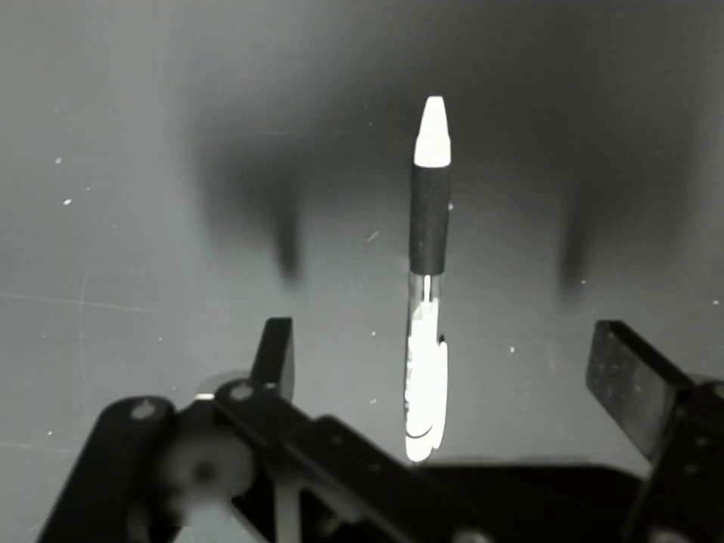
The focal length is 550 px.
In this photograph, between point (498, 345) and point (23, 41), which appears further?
point (498, 345)

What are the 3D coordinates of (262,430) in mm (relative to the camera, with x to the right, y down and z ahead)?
(-18, 29, 101)

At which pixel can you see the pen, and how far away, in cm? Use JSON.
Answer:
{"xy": [427, 275], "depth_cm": 18.8}

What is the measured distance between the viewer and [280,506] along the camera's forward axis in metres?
0.098

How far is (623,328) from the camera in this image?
0.150 metres

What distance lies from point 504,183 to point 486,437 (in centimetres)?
10.1

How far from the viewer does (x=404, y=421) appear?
0.213 meters

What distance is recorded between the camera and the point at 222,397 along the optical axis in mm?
112

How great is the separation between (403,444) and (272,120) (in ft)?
0.433

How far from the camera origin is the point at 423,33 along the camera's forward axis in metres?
0.158

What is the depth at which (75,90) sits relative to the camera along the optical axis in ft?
0.525

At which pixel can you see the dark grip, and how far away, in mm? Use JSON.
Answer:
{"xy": [430, 219], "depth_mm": 180}

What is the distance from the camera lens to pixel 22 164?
0.168 metres

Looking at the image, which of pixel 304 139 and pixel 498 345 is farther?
pixel 498 345

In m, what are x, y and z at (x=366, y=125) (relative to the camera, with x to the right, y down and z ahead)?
(0.001, -0.044, 0.167)

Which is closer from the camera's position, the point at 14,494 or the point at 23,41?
the point at 23,41

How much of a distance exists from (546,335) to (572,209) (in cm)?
4.7

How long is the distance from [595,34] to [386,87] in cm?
6.1

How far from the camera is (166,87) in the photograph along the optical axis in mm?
161
